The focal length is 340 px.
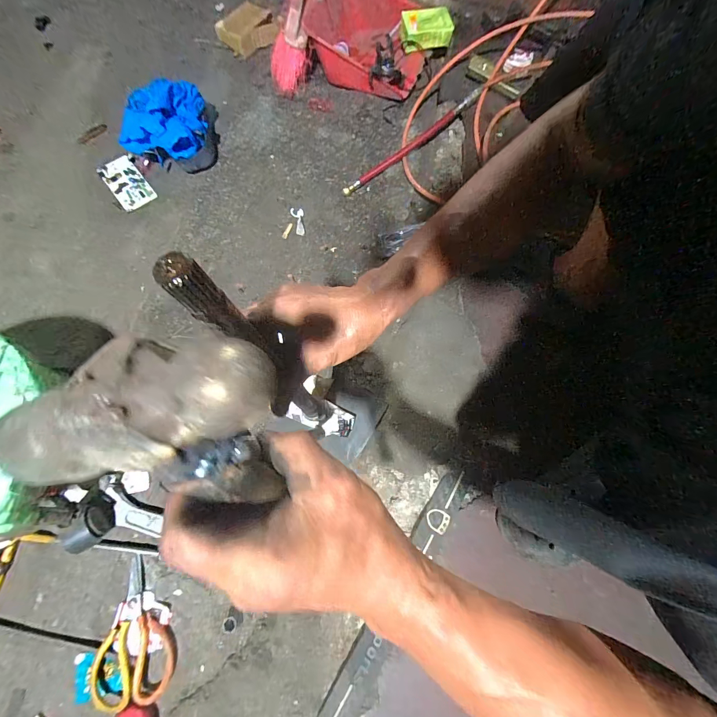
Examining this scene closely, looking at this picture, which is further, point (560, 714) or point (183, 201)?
point (183, 201)

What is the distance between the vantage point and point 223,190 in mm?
706

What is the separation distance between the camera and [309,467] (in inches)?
6.63

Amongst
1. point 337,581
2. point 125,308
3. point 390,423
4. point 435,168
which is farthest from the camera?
point 435,168

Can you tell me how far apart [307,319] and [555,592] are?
0.497m

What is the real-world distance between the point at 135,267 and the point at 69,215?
8.06 inches

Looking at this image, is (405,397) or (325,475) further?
(405,397)

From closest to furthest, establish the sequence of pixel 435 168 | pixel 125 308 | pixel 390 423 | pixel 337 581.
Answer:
pixel 337 581
pixel 390 423
pixel 125 308
pixel 435 168

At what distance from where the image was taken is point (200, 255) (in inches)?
25.85

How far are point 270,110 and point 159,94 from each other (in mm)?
219

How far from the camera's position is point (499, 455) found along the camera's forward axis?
494 mm

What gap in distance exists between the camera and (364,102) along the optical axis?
765 millimetres

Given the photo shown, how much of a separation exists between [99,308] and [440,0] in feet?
3.157

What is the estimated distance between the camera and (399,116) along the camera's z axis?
758 mm

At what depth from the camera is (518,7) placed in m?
0.713

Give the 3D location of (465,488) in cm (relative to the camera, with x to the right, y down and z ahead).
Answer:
(15.6, 18.8, 48.5)

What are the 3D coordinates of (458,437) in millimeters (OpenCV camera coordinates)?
(151, 119, 503)

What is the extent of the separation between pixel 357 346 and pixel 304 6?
2.955 feet

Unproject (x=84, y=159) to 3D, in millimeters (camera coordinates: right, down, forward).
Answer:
(-598, -434, 730)

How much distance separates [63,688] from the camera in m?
0.453

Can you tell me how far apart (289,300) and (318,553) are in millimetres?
173

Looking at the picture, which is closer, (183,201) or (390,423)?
(390,423)

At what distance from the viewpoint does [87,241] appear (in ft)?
2.203
